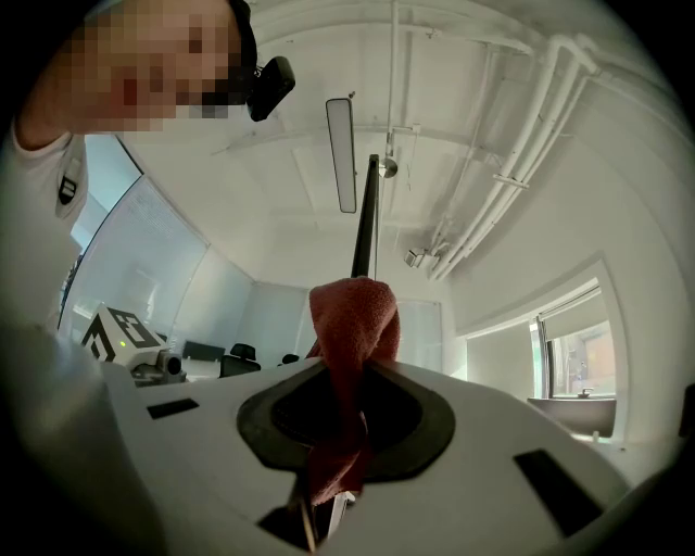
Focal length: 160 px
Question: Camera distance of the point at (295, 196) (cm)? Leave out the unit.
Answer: 279.2

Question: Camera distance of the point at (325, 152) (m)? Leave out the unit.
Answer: 2.000

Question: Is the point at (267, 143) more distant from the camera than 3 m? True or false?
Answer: False.

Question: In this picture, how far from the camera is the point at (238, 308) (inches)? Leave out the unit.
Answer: 105.3

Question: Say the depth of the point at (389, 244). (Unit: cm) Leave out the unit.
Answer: 328.7

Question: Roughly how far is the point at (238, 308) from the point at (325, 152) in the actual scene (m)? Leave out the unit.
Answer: 3.002

